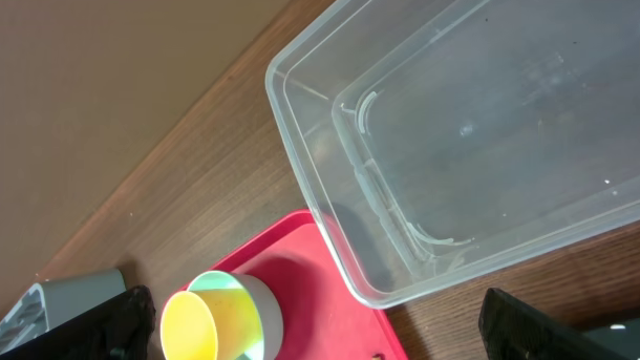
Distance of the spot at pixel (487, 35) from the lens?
26 cm
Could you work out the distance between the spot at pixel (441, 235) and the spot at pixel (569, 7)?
19 cm
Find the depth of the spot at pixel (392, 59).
30 cm
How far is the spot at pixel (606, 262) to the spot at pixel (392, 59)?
21 cm
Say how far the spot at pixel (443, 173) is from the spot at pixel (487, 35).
11 cm
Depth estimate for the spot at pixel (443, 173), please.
27 cm
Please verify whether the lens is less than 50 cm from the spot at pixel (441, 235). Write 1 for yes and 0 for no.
1
